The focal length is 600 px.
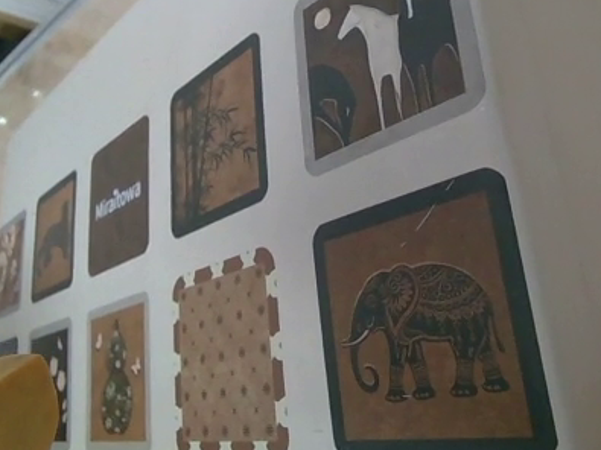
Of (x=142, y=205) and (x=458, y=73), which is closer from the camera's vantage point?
(x=458, y=73)

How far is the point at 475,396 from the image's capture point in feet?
0.27

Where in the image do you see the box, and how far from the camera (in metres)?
(536,5), 0.103 metres

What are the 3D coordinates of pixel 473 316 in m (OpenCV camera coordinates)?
(0.024, 0.013, 0.083)

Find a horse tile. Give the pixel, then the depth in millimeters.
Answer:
(391, 43), 98 millimeters

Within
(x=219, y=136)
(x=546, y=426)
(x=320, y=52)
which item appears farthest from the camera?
(x=219, y=136)

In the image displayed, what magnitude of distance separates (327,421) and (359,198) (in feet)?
0.12

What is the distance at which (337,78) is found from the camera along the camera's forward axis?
108 millimetres

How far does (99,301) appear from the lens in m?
0.18

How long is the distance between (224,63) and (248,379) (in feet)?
0.23

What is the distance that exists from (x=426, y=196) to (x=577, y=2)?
2.75 inches

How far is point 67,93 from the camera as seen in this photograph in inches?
8.66

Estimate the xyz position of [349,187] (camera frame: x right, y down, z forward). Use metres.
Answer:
(0.008, -0.006, 0.103)

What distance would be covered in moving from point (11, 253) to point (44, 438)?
6.62 inches

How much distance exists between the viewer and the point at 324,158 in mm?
108

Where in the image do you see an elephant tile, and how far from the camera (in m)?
(429, 324), 0.088 m

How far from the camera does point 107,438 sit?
166 mm

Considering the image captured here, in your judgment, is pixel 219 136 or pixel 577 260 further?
pixel 219 136

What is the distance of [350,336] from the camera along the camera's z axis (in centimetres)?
10.0

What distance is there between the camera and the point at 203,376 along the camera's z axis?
13.3 cm
